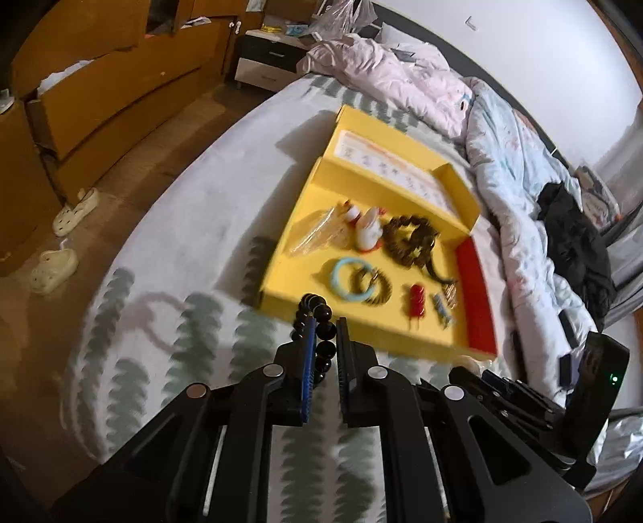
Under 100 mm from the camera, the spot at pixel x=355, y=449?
No
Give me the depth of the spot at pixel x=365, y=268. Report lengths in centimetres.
33.0 cm
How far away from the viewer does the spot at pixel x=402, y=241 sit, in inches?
16.0 in
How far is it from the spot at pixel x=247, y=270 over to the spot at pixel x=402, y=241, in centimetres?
25.9 cm
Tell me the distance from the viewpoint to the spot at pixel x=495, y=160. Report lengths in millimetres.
732 mm
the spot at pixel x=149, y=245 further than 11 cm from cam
Yes
